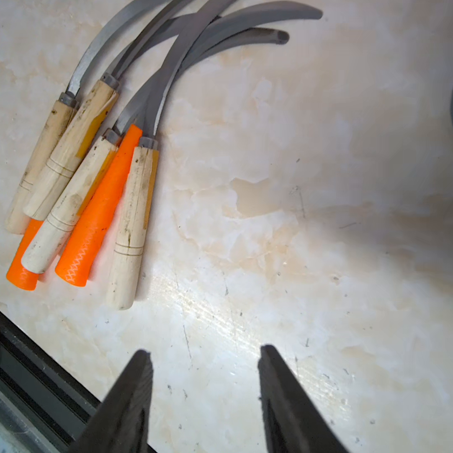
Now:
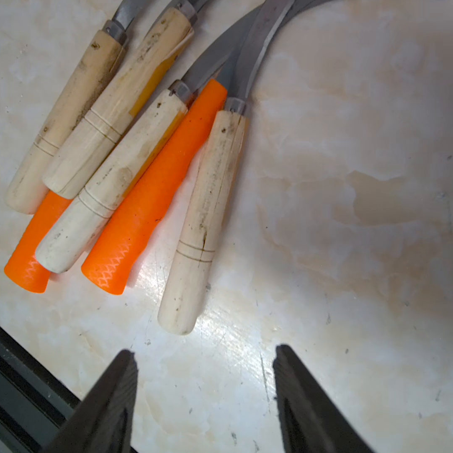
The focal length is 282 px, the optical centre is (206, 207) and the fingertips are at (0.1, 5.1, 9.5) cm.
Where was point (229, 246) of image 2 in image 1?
[155, 243]
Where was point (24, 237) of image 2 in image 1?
[18, 251]
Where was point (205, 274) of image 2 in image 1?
[135, 265]
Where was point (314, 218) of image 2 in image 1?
[211, 216]
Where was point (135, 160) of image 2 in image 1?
[81, 188]
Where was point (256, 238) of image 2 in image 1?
[173, 235]
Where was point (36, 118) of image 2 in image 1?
[23, 165]
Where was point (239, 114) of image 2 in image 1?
[147, 148]
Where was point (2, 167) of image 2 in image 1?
[5, 203]
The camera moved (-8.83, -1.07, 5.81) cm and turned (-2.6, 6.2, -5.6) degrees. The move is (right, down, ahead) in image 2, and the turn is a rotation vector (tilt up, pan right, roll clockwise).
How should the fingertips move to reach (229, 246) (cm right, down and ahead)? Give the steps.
Same point in image 1: (155, 243)
Lens distortion: small
Corrected for the turn = (155, 243) rotated by (2.6, -6.2, 5.6) degrees = (120, 224)
Parallax in x = 120 − 229 = -109 px
Pixels from centre = 120 − 206 = -86 px
Depth = (focal length × move right − pixels from centre × move ahead) / parallax = (282 × (-8.83) − (-86) × 5.81) / (-109) = (-2490.06 − (-499.66)) / (-109) = -1990.4 / (-109) = 18.3 cm
Right of the camera = (x − centre x) × depth / focal length = (229 − 206) × 18.3 / 282 = 1.5 cm
Down from the camera = (y − centre y) × depth / focal length = (246 − 207) × 18.3 / 282 = 2.5 cm
Offset = (right, down, depth) − fingertips = (1.5, 2.5, 18.3) − (0.1, 5.1, 9.5) = (1.4, -2.6, 8.8) cm
If I closed now, would that point be between the fingertips? no
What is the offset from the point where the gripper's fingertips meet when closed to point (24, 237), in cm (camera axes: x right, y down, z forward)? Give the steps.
Same point in image 1: (18, 251)
Lens distortion: small
Corrected for the turn = (18, 251) rotated by (2.6, -6.2, 5.6) degrees = (-32, 220)
Parallax in x = -32 − 24 = -56 px
Pixels from centre = -32 − 206 = -238 px
Depth = (focal length × move right − pixels from centre × move ahead) / parallax = (282 × (-8.83) − (-238) × 5.81) / (-56) = (-2490.06 − (-1382.78)) / (-56) = -1107.28 / (-56) = 19.8 cm
Right of the camera = (x − centre x) × depth / focal length = (24 − 206) × 19.8 / 282 = -12.8 cm
Down from the camera = (y − centre y) × depth / focal length = (237 − 207) × 19.8 / 282 = 2.1 cm
Offset = (right, down, depth) − fingertips = (-12.8, 2.1, 19.8) − (0.1, 5.1, 9.5) = (-12.9, -3.0, 10.3) cm
If I closed now, would that point be between the fingertips? no
